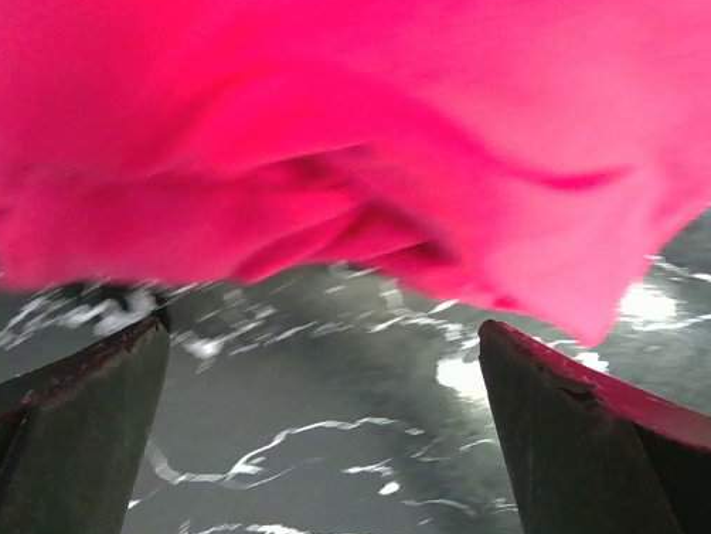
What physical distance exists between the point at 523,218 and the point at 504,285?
2.1cm

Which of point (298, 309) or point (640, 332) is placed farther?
point (640, 332)

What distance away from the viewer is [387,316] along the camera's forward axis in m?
0.17

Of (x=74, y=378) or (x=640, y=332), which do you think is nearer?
(x=74, y=378)

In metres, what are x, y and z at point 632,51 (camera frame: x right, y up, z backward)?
(0.055, 0.043, -0.111)

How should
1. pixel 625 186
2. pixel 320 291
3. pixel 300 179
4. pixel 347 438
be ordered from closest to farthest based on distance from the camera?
1. pixel 300 179
2. pixel 625 186
3. pixel 320 291
4. pixel 347 438

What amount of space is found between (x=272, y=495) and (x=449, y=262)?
0.377 feet

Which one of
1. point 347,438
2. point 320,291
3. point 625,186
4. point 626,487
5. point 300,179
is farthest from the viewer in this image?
point 347,438

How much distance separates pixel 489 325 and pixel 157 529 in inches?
5.21

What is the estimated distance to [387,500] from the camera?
0.698ft

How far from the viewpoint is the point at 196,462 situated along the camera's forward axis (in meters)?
0.18

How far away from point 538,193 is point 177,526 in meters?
0.16

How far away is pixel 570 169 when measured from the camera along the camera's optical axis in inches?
4.72

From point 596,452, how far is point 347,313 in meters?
0.09

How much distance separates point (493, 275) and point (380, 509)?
125 millimetres

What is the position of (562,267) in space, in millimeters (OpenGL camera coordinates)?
(51, 0, -139)

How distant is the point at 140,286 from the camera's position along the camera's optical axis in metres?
0.14

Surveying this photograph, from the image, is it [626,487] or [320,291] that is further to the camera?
[320,291]

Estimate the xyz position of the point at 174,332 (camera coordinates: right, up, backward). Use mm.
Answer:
(-50, -18, -151)

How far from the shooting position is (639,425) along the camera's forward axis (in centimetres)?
8.0

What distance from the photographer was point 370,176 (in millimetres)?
107

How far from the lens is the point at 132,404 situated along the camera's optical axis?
124 mm

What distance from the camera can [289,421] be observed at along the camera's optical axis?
0.587 feet
